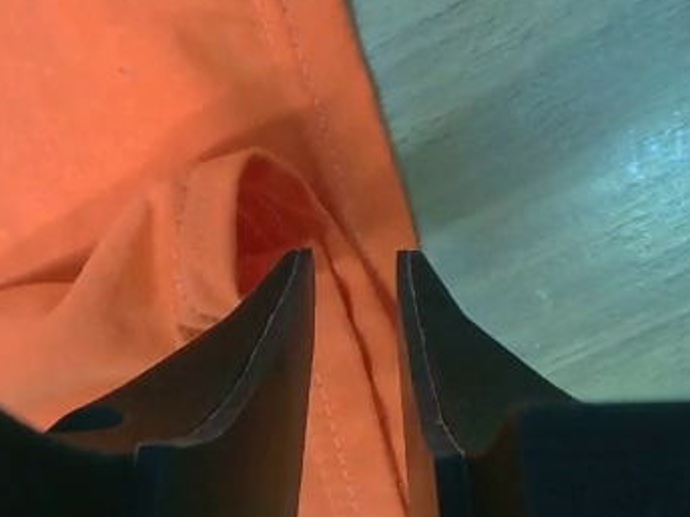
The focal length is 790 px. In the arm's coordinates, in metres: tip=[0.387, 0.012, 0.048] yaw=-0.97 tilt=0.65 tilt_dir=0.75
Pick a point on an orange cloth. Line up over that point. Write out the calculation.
Orange cloth: at (55, 87)
Where the gripper would land: (372, 221)
Gap right in the image: about -0.072 m
Gap up in the image: about 0.030 m
Image right, in the arm's axes = (cos(yaw), sin(yaw)) = (cos(-0.97), sin(-0.97)) = (0.565, -0.825)
Image up, in the arm's axes = (-sin(yaw), cos(yaw)) = (0.825, 0.565)
Move = gap right * image right + gap up * image up = -0.072 * (0.565, -0.825) + 0.030 * (0.825, 0.565) = (-0.016, 0.076) m
Goal = tip + move = (0.387, 0.012) + (-0.016, 0.076) = (0.371, 0.088) m
Length of the move = sqrt((-0.016)^2 + 0.076^2) = 0.078 m
Lined up already (within 0.02 m)? 0.078 >= 0.02, so no
